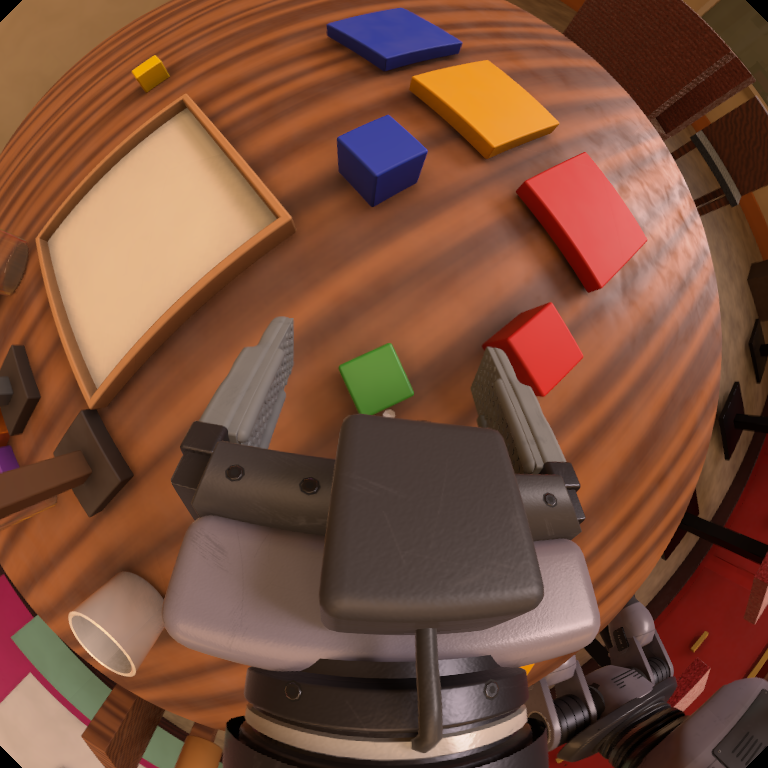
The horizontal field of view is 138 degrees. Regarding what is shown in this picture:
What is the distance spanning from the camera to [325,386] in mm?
207

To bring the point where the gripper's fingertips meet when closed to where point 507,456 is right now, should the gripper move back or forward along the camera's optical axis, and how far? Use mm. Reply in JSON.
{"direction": "back", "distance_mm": 104}

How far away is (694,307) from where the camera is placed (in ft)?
0.79

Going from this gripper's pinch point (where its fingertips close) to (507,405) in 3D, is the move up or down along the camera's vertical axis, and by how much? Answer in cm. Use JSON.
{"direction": "down", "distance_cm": 2.3}

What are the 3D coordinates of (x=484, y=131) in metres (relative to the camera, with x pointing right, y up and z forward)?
(0.081, 0.203, 0.190)

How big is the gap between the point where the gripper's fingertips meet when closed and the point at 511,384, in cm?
6.2

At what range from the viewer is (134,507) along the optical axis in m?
0.19

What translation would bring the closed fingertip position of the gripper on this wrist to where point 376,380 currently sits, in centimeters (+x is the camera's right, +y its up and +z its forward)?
(-0.6, -1.3, 2.2)

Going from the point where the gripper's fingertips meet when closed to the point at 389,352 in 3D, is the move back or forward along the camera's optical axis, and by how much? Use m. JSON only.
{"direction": "forward", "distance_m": 0.023}

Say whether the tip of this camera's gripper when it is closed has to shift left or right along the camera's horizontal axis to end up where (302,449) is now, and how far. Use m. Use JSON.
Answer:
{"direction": "left", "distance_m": 0.057}

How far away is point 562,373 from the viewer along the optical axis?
178 mm

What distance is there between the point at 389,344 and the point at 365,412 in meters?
0.04

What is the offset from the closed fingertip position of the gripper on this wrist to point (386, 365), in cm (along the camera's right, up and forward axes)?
(-0.1, -0.4, 2.3)

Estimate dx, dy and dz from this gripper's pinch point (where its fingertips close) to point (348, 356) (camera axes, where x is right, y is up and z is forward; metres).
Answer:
(-0.026, 0.004, 0.050)

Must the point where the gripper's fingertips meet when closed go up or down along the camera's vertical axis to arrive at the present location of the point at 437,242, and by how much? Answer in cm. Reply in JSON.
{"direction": "up", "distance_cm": 8.7}

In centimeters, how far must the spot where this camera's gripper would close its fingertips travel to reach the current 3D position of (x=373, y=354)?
2.3

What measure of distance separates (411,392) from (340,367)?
0.141 ft

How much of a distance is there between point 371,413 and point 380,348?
0.04 m

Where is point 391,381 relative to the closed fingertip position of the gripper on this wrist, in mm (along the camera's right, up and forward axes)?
(2, -13, 23)

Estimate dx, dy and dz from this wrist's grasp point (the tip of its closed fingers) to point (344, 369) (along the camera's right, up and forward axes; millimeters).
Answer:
(-24, -6, 21)
